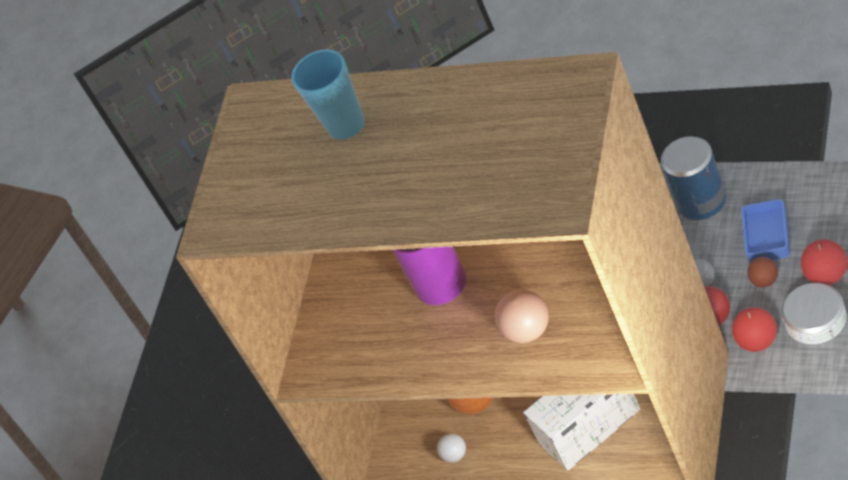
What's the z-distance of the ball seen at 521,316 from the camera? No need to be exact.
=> About 2.7 m
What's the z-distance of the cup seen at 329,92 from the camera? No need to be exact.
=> About 2.5 m
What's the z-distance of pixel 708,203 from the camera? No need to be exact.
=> About 3.1 m
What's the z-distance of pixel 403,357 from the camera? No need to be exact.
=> About 2.8 m
